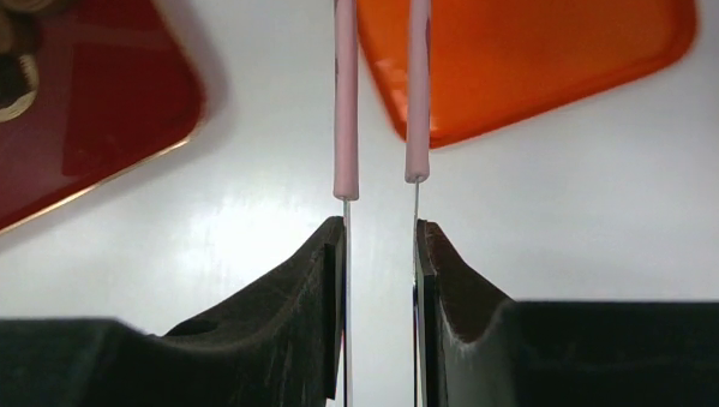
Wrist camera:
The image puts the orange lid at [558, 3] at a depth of 28 centimetres.
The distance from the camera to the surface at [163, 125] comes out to 32 centimetres.
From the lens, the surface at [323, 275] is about 11 centimetres away.
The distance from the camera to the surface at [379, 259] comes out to 34 centimetres.
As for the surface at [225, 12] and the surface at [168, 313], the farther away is the surface at [168, 313].
